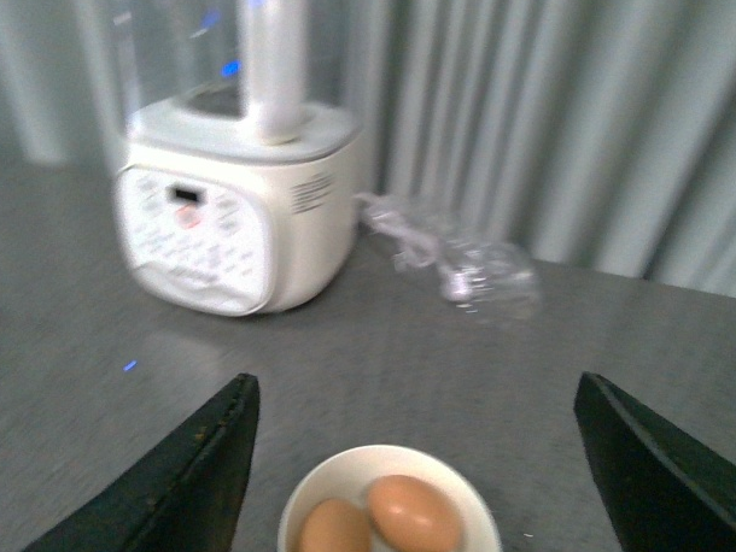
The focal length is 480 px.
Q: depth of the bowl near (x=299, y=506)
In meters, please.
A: 0.269 meters
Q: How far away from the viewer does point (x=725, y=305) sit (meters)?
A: 0.592 meters
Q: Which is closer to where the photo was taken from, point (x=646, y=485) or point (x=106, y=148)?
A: Point (x=646, y=485)
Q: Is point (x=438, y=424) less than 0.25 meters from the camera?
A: No
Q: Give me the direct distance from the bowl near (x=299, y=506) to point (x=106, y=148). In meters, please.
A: 0.658 meters
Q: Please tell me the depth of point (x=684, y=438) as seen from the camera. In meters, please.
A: 0.077 meters
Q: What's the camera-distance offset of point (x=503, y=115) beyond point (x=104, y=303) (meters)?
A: 0.082 meters
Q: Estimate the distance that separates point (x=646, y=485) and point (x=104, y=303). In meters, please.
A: 0.503 meters
